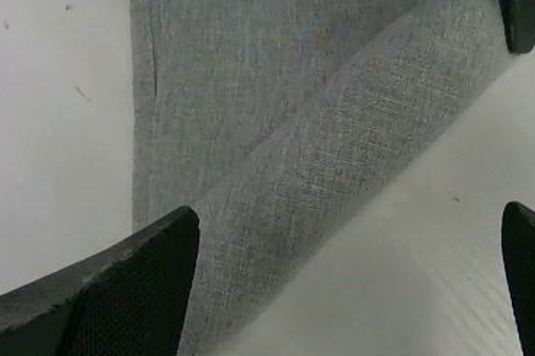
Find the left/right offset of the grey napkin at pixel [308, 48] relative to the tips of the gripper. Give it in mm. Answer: Looks like 17 millimetres to the left.
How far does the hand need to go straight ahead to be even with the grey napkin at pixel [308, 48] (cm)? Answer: Close to 11 centimetres.
